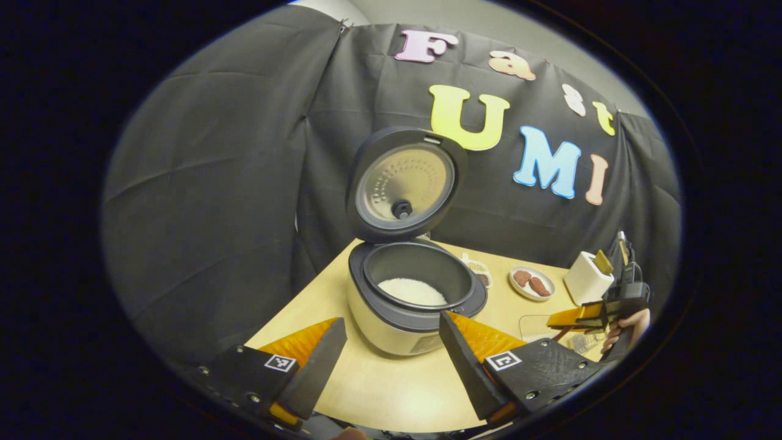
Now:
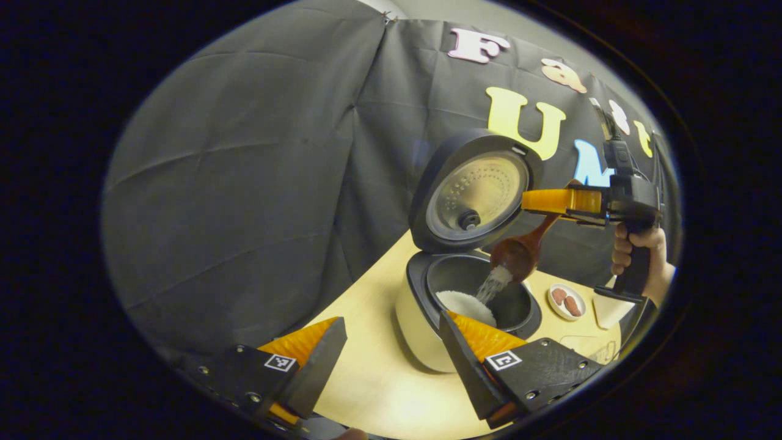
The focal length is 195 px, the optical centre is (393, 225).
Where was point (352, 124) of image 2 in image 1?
[304, 134]
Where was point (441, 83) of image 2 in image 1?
[386, 86]
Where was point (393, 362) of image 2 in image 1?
[352, 348]
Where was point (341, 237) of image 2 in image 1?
[304, 242]
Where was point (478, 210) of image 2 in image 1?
[408, 199]
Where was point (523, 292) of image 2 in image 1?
[463, 271]
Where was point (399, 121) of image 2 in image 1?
[347, 127]
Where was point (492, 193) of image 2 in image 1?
[419, 182]
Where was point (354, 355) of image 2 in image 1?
hidden
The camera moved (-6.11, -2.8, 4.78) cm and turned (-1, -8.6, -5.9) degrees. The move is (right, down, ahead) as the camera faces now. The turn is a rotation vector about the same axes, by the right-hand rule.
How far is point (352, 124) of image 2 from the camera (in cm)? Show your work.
In image 1: (304, 134)
Lens distortion: too large to triangulate
Estimated depth ≈ 71.7 cm
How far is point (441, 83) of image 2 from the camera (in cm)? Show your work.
In image 1: (386, 86)
Lens distortion: too large to triangulate
Estimated depth ≈ 57.3 cm
